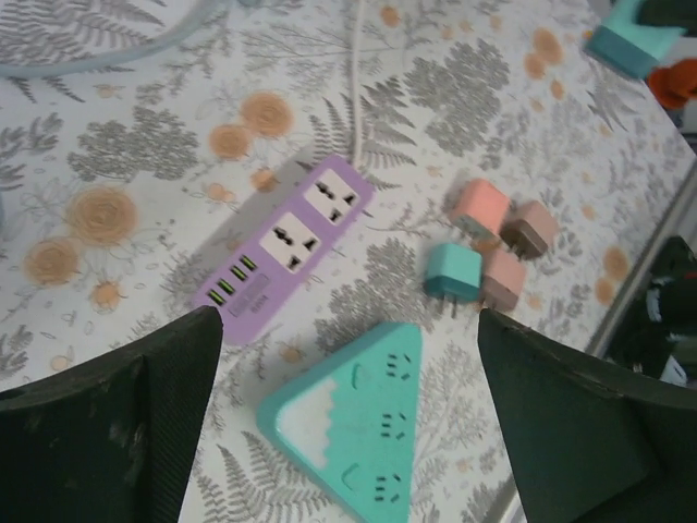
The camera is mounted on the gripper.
Input: If I nudge the purple power strip at (272,264) horizontally to decrease its separation from the gripper, does it move left or right?
Output: right
Input: Once the image is turned upside down by a half-turn rotation, is the plug at (480,211) on the right or left of the purple power strip at (272,264)?
Output: left
Input: After mirroring the image left-to-right, on which side of the gripper, left or right, would the plug at (480,211) sit?
Output: left
